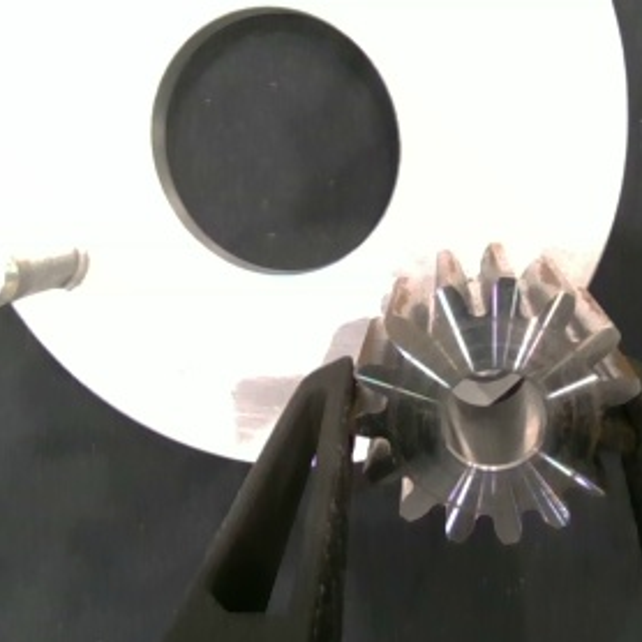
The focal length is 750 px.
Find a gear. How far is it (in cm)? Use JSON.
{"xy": [493, 368], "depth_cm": 10.4}
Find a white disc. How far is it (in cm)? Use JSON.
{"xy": [190, 336], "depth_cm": 16.5}
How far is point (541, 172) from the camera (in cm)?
14.7
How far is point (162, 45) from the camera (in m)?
0.146
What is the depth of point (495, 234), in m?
0.150
